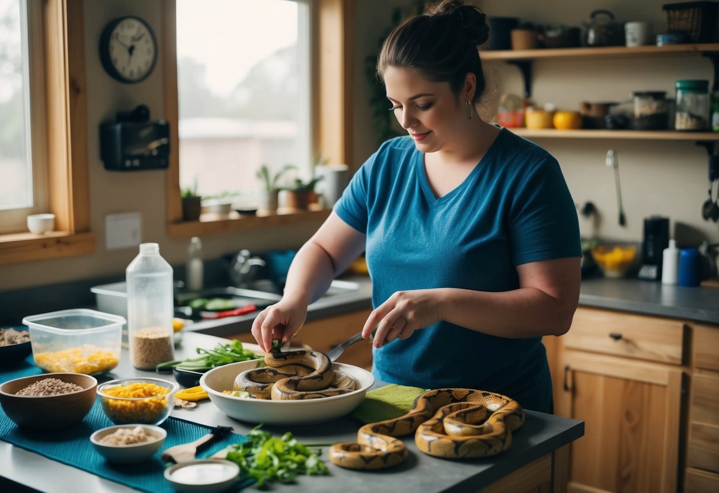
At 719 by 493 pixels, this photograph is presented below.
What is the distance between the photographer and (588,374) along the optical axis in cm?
319

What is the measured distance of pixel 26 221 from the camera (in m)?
2.76

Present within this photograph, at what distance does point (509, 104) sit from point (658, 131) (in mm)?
707

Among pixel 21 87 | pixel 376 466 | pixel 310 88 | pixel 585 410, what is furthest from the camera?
pixel 310 88

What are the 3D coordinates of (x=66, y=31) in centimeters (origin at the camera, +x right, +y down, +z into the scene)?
(-95, -70, 263)

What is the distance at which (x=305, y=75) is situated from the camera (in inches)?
150

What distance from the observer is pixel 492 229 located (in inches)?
69.6

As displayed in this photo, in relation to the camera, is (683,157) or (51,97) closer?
(51,97)

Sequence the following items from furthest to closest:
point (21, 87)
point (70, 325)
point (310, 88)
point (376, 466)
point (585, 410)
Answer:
1. point (310, 88)
2. point (585, 410)
3. point (21, 87)
4. point (70, 325)
5. point (376, 466)

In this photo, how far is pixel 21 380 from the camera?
64.6 inches

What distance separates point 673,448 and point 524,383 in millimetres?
1431

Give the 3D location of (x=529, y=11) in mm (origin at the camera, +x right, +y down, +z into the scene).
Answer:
(795, -1098, 3805)

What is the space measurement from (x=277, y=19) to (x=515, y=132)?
3.91 feet

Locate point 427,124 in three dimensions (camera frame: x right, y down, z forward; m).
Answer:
(0.15, -0.27, 1.80)

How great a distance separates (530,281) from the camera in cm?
171

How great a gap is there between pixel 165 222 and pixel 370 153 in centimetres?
130

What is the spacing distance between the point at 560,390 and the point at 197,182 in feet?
5.51

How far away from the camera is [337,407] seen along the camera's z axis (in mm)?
1528

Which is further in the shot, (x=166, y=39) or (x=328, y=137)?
(x=328, y=137)

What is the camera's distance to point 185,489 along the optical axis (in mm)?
1249

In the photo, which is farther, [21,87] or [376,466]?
[21,87]

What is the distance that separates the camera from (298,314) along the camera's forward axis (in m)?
1.82

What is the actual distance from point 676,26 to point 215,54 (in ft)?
6.16
